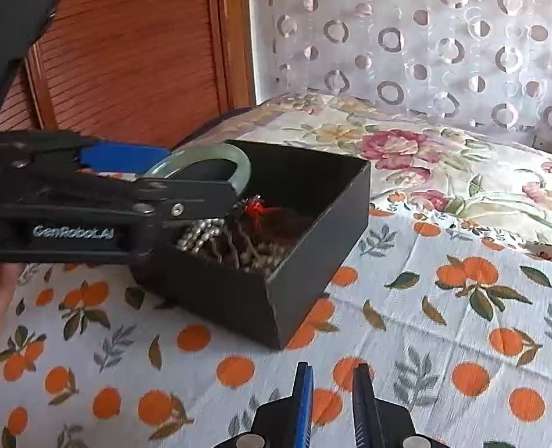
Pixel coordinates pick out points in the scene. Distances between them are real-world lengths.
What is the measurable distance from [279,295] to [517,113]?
1.985m

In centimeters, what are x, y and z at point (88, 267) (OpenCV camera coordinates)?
(-16.2, 3.0, 27.7)

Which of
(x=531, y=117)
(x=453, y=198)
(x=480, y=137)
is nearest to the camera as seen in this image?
(x=453, y=198)

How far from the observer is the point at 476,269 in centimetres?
21.3

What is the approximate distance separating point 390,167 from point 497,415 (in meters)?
0.869

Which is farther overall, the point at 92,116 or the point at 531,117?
the point at 531,117

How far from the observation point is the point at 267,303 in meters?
0.161

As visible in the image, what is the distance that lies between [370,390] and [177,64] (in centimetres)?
122.6

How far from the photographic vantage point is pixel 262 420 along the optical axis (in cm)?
8.2

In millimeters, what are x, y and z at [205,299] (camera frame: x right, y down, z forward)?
(-40, 41, 193)

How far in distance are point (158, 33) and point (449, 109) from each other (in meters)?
1.533

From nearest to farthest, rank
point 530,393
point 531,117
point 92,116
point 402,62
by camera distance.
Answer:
point 530,393 < point 92,116 < point 531,117 < point 402,62

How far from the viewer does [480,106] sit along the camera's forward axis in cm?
165.8

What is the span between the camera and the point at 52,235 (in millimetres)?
98

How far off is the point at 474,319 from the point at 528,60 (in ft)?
6.199

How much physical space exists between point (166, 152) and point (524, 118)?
77.87 inches

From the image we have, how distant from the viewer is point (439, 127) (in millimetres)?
1145

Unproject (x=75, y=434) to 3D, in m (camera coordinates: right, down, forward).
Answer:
(-0.119, 0.109, 0.153)

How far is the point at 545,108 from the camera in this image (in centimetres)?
143.2

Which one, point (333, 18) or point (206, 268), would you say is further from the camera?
point (333, 18)

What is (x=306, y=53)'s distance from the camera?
6.693ft

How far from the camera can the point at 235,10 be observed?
1.923 metres

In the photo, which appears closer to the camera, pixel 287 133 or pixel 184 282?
pixel 184 282
